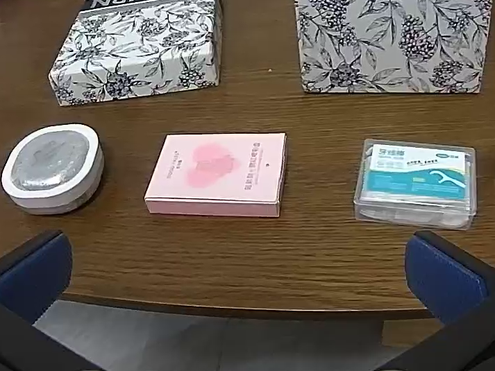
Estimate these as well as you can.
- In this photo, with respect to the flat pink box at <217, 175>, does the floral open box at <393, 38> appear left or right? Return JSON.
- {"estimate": "right"}
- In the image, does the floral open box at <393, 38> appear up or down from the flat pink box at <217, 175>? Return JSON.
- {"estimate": "up"}
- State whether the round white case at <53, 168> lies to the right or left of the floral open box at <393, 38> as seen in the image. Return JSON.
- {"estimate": "left"}
